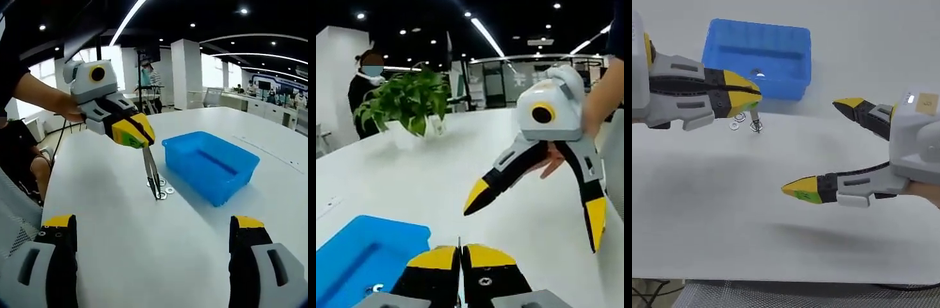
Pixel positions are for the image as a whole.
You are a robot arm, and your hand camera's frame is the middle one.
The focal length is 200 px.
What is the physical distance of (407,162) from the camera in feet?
2.04

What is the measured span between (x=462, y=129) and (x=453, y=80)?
1247 millimetres

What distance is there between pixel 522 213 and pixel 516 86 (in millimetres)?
5658

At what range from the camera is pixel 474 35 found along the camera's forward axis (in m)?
4.50

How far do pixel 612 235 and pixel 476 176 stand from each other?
1.056 feet

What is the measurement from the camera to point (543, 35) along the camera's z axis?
4.67 meters

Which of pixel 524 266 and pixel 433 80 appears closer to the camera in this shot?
pixel 524 266

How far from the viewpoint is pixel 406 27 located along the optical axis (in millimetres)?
3535

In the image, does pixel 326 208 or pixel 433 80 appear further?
pixel 433 80

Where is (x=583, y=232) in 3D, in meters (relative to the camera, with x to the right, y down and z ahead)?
(0.163, 0.110, 0.233)

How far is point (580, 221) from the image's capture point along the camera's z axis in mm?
256

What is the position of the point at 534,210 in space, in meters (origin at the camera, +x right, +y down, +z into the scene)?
(0.108, 0.093, 0.308)

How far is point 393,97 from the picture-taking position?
2.214ft

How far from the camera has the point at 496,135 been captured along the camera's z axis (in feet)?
2.74

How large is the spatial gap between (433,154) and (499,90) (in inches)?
205.55

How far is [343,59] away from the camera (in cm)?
254.2

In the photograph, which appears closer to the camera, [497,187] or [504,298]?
[504,298]

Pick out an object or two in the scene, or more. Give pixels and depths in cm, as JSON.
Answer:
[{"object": "potted plant", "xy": [404, 103], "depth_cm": 66.9}, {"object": "container", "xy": [343, 269], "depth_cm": 18.8}]
